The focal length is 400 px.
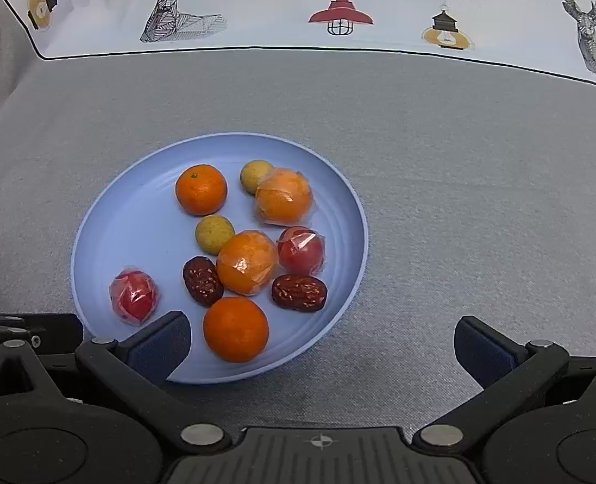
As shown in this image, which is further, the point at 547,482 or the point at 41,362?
the point at 41,362

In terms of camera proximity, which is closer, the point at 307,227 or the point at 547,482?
the point at 547,482

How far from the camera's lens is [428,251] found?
271 millimetres

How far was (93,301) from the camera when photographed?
242 mm

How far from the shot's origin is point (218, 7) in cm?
48.8

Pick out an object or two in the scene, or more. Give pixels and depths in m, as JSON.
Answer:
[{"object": "light blue plate", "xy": [120, 211], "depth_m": 0.290}]

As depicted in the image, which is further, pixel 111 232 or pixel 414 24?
pixel 414 24

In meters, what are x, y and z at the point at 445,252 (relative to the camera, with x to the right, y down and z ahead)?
(0.102, 0.008, 0.271)

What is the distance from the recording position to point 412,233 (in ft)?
0.925

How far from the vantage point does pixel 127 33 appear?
492 millimetres

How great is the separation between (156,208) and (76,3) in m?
0.487

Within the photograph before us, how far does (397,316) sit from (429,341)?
26mm

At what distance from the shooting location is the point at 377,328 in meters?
0.240

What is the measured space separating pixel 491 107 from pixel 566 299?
0.727 feet

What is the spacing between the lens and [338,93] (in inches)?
15.17

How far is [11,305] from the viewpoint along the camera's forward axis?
0.829 feet

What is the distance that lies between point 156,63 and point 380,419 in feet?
1.471

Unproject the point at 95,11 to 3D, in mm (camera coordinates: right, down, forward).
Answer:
(-332, -362, 519)
